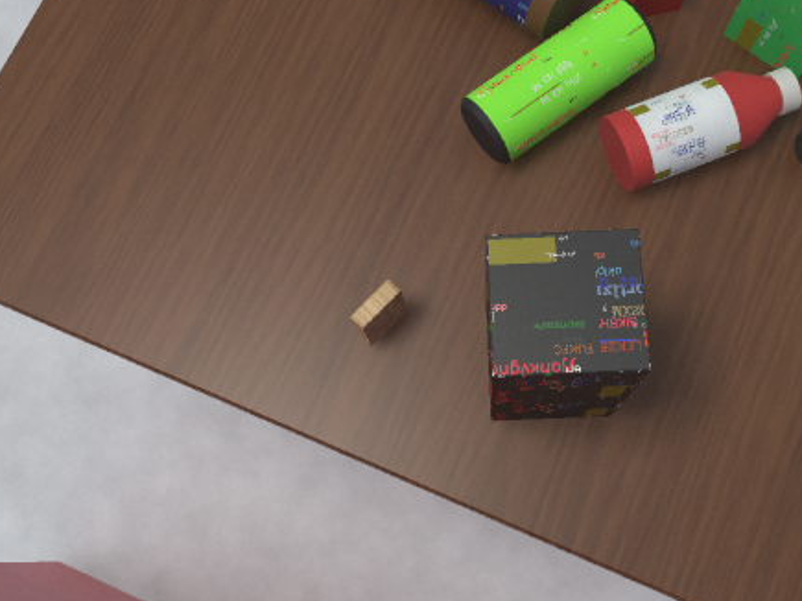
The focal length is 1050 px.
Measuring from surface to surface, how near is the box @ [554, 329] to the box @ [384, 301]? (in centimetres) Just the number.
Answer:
5.2
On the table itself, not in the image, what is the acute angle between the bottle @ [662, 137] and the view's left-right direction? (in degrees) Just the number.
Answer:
21
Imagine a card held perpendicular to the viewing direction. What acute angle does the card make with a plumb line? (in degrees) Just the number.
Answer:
76
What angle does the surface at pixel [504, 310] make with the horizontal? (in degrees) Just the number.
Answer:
0
